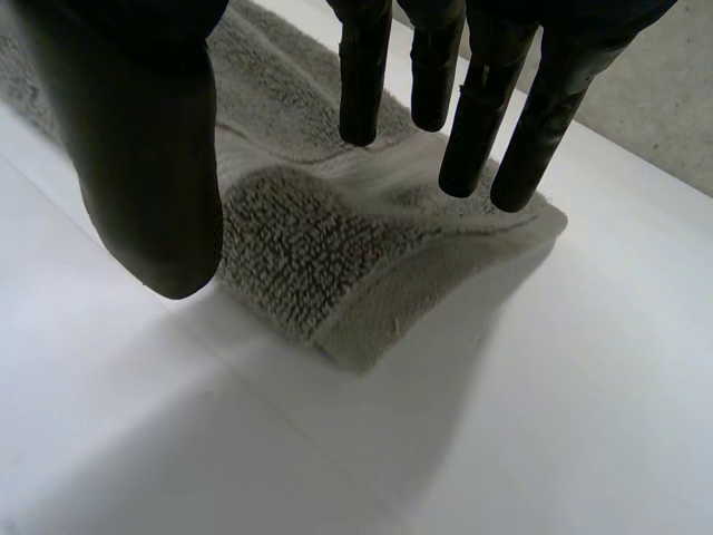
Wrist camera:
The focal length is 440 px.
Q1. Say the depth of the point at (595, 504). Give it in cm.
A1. 13.4 cm

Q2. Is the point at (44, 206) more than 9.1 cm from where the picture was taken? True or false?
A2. true

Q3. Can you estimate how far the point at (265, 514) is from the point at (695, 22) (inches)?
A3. 22.8 in

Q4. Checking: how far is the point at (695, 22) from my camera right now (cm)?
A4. 43.7 cm

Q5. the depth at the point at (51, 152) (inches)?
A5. 6.2 in

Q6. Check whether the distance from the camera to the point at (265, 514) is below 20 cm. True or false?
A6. true

